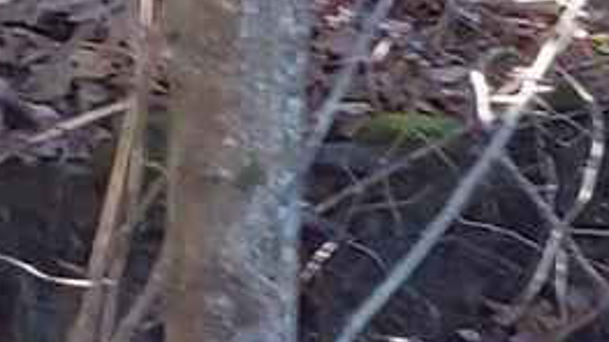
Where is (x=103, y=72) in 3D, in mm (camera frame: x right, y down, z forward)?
(-568, -277, 6604)

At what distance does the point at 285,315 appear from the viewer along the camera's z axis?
3225 mm

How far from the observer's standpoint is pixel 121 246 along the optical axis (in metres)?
3.51

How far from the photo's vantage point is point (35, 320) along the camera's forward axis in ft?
20.5

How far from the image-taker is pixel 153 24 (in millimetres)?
3996

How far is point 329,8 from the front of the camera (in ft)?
21.8

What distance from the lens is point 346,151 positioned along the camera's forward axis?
628 centimetres

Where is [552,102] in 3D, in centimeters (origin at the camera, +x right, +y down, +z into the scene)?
(67, -19, 630)

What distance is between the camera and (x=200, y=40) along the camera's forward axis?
124 inches

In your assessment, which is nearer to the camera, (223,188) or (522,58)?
(223,188)

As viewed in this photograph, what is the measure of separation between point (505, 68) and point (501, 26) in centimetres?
17

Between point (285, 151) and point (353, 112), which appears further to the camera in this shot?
point (353, 112)

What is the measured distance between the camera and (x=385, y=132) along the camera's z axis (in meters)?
6.31

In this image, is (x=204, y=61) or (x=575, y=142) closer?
(x=204, y=61)

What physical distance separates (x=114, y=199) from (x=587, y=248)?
10.7ft

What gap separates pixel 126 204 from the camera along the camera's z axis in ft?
11.7

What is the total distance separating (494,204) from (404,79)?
1.47 ft

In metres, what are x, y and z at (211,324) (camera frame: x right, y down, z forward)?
(-0.13, 0.21, 3.19)

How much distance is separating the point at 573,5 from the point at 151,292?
0.99 meters

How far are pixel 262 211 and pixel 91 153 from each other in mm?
3200

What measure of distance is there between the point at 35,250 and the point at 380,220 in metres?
0.94
